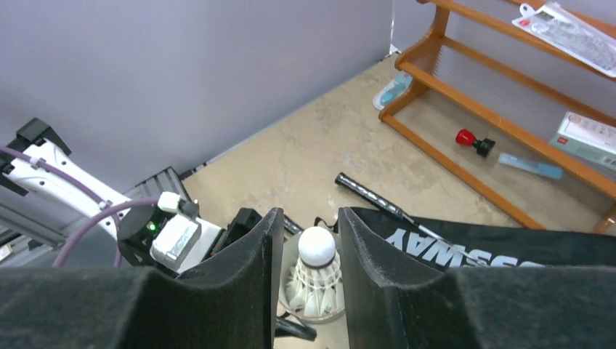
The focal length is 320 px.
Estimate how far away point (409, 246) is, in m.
0.619
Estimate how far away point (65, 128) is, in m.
0.602
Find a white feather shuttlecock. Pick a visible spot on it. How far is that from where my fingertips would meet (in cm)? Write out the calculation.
Where the fingertips would meet: pixel (310, 211), depth ≈ 15.0 cm
White feather shuttlecock: pixel (315, 296), depth ≈ 23.1 cm
Ahead = object depth - fingertip depth = 23.1 - 15.0 = 8.1 cm
Right of the fingertips ≈ 0.3 cm
Down from the fingertips ≈ 7.0 cm
Straight-line distance = sqrt(ahead^2 + right^2 + down^2) = sqrt(8.1^2 + 0.3^2 + 7.0^2) = 10.7 cm
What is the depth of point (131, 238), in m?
0.326
